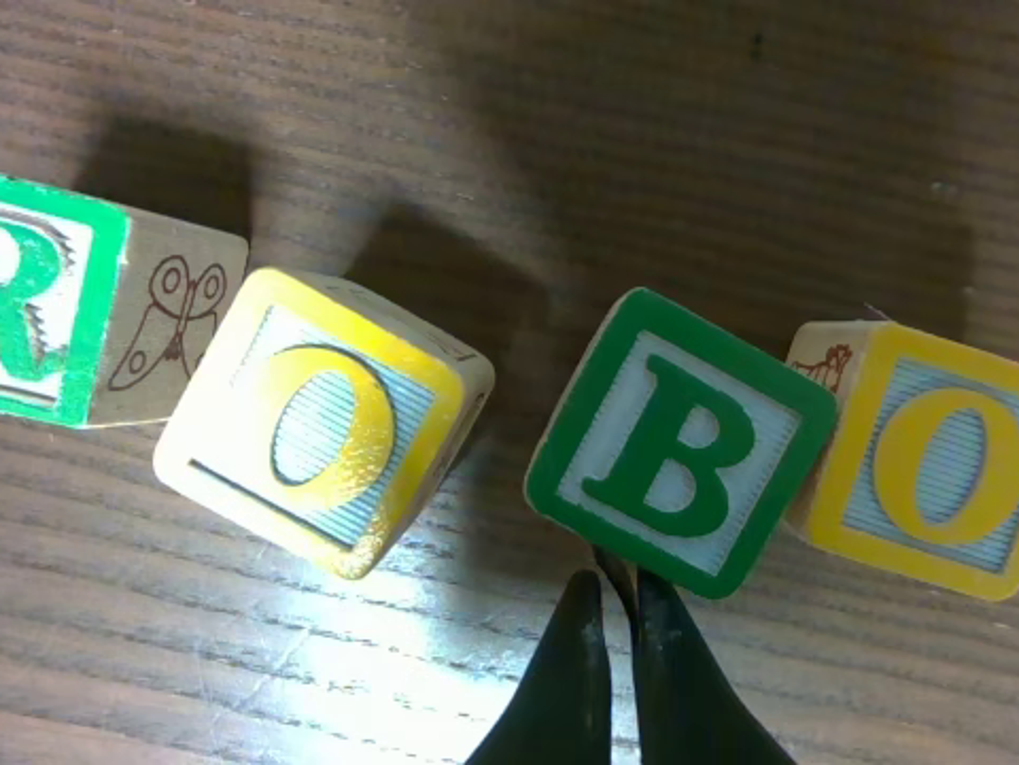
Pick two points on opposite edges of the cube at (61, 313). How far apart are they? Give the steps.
Actual size ≈ 2.7 cm
Opposite edges: (34, 420), (92, 198)
Apparent size = √((92 − 34)² + (420 − 198)²) = 229 px
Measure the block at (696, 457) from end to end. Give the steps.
Actual size ≈ 2.9 cm
Opposite edges: (569, 387), (784, 506)
Apparent size = √((784 − 569)² + (506 − 387)²) = 246 px
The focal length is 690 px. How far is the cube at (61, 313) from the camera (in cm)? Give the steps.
Depth = focal length × actual size ÷ apparent size = 690 × 2.7 ÷ 229 = 8.1 cm
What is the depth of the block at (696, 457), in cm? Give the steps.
Depth = focal length × actual size ÷ apparent size = 690 × 2.9 ÷ 246 = 8.1 cm
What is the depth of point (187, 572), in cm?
11.4
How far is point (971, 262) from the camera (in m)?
0.114
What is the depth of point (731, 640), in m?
0.118
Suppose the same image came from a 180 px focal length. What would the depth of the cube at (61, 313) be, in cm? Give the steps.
Depth = focal length × actual size ÷ apparent size = 180 × 2.7 ÷ 229 = 2.1 cm
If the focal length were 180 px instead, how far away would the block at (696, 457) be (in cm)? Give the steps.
Depth = focal length × actual size ÷ apparent size = 180 × 2.9 ÷ 246 = 2.1 cm
